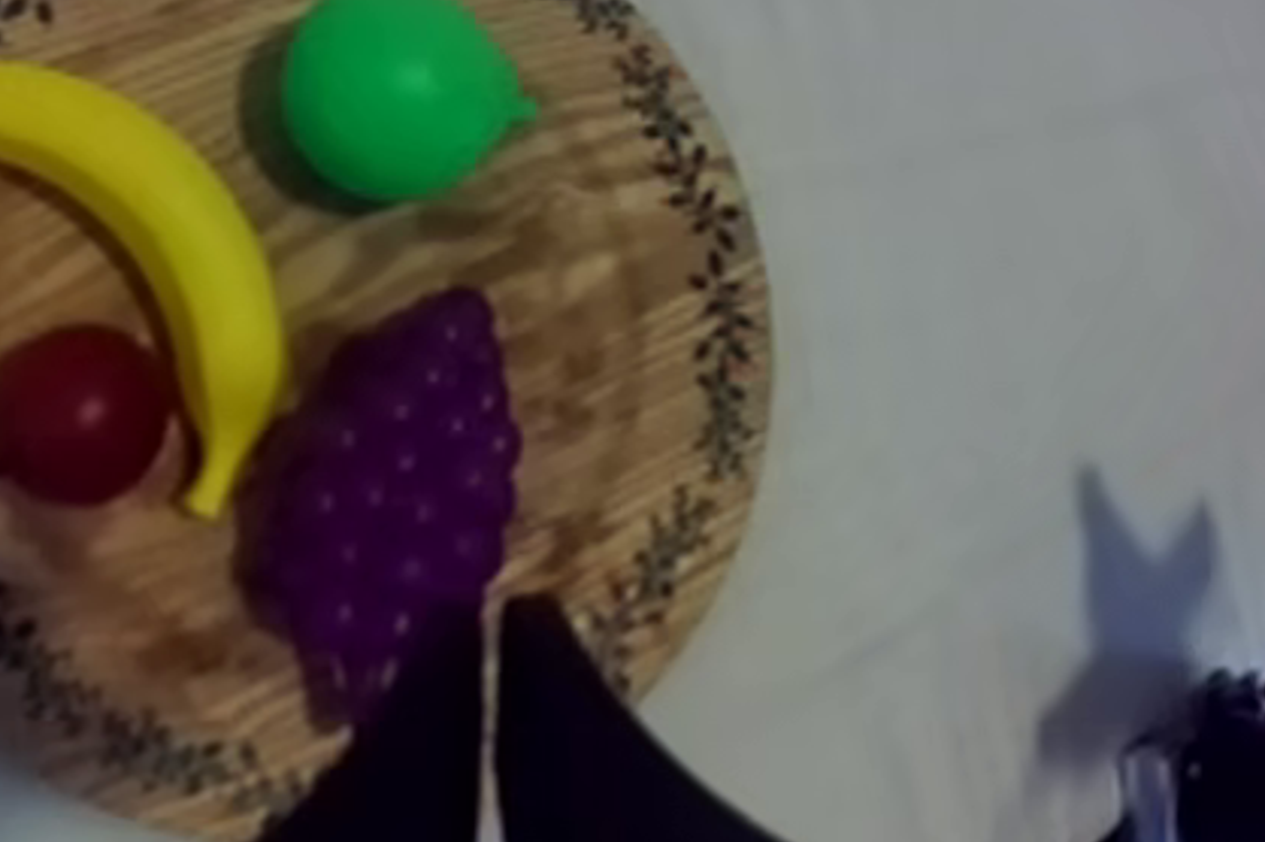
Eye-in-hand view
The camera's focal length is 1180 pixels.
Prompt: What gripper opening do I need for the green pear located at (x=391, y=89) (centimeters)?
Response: about 7.0 cm

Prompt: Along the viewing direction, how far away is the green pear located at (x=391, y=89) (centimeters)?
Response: about 33.7 cm

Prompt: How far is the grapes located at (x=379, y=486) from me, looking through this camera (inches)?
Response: about 12.9 in

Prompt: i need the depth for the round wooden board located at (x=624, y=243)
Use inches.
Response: about 16.2 in

